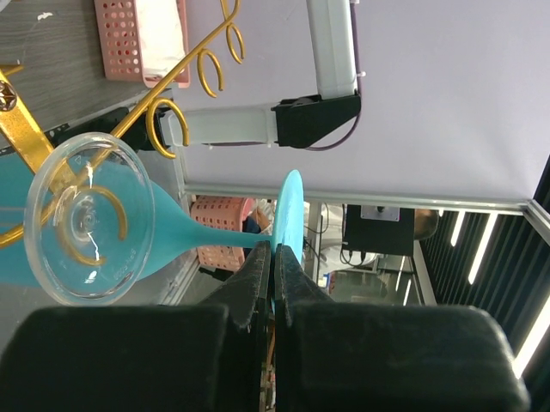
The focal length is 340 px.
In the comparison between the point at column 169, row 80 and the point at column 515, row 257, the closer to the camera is the point at column 169, row 80.
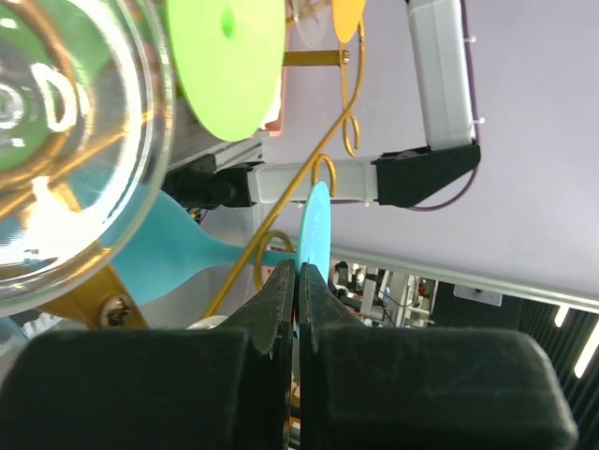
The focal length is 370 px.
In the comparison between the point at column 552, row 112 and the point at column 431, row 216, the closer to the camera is the point at column 552, row 112.
